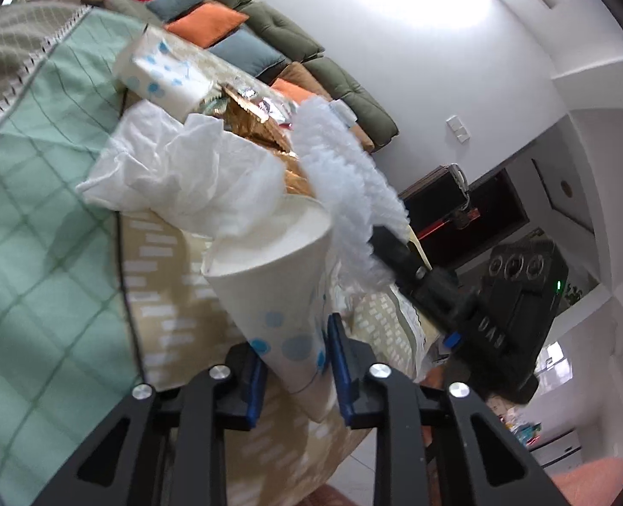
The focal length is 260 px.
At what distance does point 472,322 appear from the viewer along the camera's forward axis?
0.386 feet

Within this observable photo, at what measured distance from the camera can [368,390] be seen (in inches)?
2.87

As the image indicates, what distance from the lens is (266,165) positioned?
89mm

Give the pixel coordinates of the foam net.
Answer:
[344, 173]

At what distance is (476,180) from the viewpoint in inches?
57.73

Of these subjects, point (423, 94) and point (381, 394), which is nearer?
point (381, 394)

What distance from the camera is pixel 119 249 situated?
3.01 inches

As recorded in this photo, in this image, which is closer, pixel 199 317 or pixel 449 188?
pixel 199 317

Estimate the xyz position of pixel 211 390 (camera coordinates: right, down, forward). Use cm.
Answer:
(-2.9, 4.0, 6.5)

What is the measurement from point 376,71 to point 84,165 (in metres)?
1.773

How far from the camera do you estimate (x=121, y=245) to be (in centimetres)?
7.8

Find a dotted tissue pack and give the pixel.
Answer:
[160, 73]

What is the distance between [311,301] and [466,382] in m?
0.138

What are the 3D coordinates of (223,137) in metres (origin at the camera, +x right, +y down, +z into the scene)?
(-0.032, -0.043, 0.086)

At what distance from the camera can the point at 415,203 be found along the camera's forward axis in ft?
4.711

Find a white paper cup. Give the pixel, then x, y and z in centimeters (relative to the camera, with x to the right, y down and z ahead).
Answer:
[267, 279], at (-1.2, 0.7, 7.2)

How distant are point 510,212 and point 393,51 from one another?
2235 mm

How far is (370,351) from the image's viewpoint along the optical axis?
0.092m

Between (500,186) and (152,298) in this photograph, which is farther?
(500,186)

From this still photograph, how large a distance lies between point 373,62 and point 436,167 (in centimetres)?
79.8
